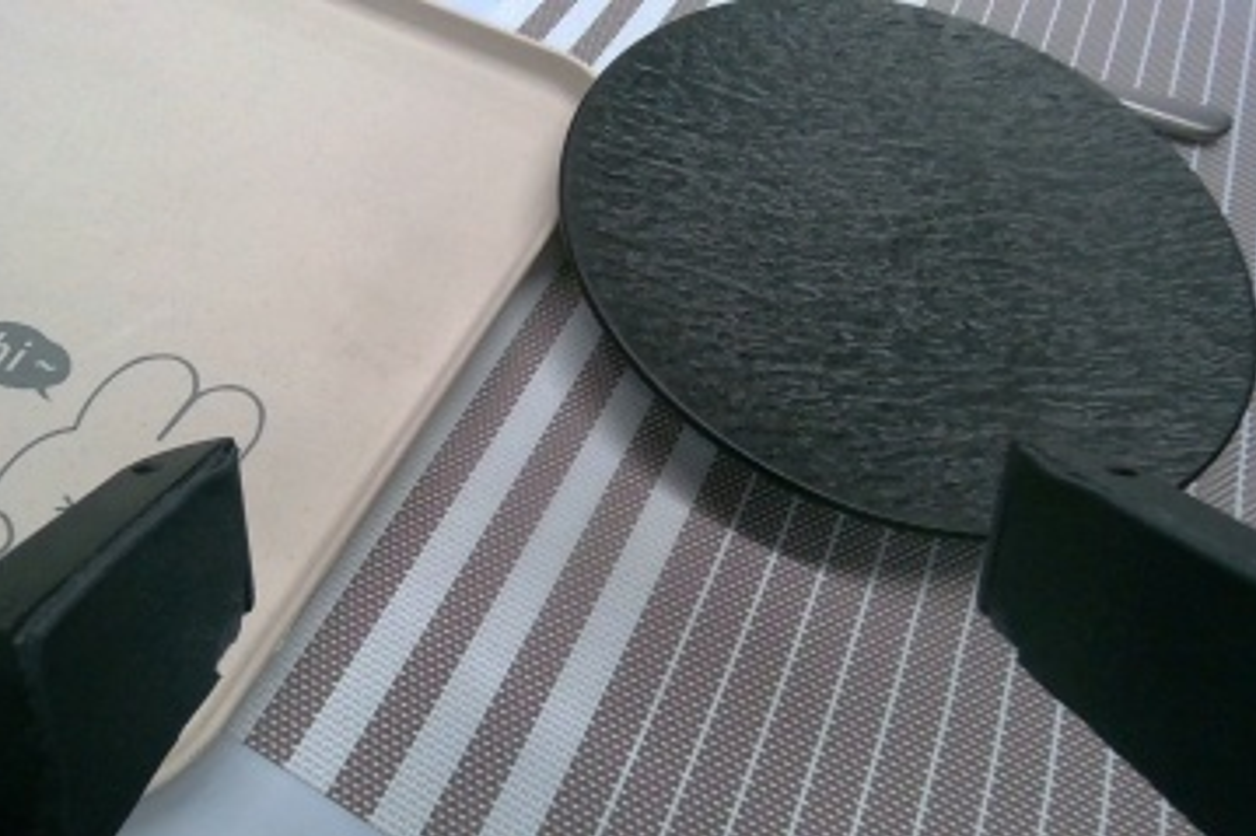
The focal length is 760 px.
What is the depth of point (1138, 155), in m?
0.26
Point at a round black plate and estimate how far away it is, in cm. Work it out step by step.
Pixel: (914, 271)
Edge pixels: (584, 102), (1232, 426)
Span in pixels = √((1232 - 584)² + (426 - 102)²) = 724 px
True span ≈ 21.1 cm
Distance from the camera = focal length × true span / span in pixels = 760 × 21.1 / 724 = 22.1 cm
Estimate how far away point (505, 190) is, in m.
0.26
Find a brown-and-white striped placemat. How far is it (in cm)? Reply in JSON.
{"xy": [617, 648], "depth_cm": 18.9}
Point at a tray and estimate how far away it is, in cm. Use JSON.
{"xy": [180, 218], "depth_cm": 24.4}
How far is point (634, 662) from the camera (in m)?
0.19
